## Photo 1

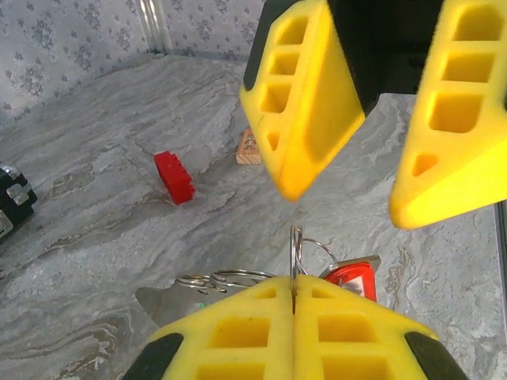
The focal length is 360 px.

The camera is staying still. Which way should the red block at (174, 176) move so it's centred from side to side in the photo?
right

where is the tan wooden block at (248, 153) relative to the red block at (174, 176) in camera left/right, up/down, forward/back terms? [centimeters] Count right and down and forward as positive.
(7.5, -2.6, 5.4)

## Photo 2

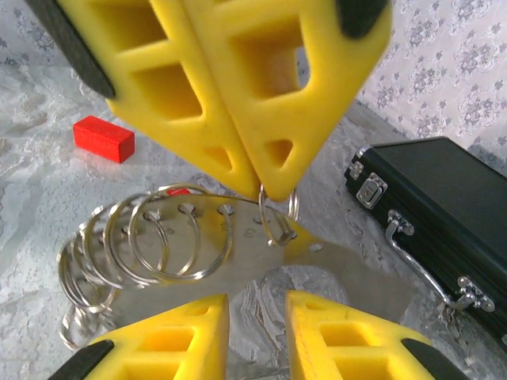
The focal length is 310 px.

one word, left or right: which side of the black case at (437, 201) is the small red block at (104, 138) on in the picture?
left

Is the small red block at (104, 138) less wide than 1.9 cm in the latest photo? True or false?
False

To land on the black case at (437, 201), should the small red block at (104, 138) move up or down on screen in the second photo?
down

